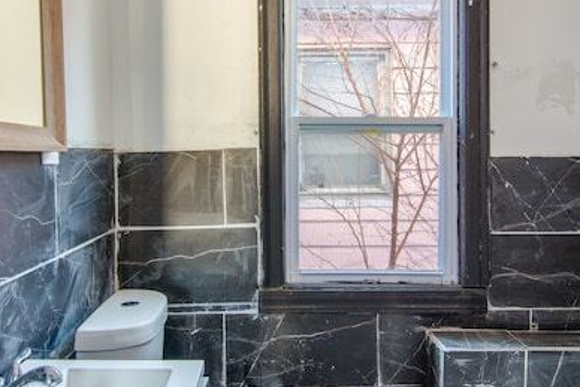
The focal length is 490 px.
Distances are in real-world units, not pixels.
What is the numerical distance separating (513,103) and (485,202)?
1.26 ft

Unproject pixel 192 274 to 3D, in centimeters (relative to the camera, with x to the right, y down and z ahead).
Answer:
(-38, 31, 186)

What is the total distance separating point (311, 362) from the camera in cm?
187

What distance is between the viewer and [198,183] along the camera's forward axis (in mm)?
1855

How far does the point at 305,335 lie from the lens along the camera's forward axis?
6.13 ft

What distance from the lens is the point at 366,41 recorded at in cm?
196

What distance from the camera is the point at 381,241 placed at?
6.56ft

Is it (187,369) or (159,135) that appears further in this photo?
(159,135)

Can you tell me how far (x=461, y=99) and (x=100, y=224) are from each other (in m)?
1.41

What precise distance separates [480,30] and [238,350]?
150 centimetres

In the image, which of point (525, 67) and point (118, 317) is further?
point (525, 67)

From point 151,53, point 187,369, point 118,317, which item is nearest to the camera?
point 187,369

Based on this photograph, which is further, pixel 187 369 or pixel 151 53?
pixel 151 53

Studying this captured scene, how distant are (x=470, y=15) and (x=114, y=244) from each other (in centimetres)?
158

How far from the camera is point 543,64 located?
74.7 inches

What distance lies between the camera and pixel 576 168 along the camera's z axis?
190 centimetres

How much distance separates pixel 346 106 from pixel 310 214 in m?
0.45

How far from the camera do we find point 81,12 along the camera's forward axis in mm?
1522

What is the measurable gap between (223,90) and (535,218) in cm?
127

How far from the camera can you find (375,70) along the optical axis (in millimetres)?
1964

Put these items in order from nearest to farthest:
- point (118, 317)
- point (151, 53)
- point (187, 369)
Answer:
point (187, 369)
point (118, 317)
point (151, 53)

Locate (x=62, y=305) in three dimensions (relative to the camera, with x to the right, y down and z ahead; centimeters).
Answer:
(-64, 31, 135)

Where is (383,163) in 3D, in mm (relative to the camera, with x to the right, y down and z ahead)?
(368, -119, 1984)
